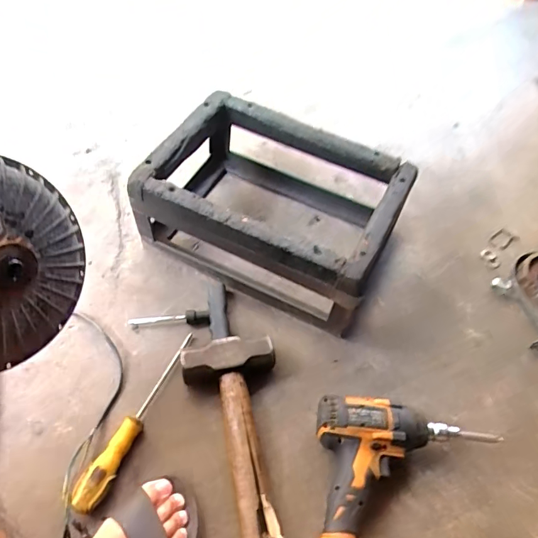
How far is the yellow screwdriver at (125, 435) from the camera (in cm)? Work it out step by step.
Edge pixels: (192, 336), (74, 512)
Physical size across the view ~ 26.7 cm
Size in pixels = sqrt((192 - 74)**2 + (512 - 336)**2) = 212 px
Focal length ~ 450 px
Distance from the camera = focal length * physical size / size in pixels = 450 * 26.7 / 212 = 56.7 cm
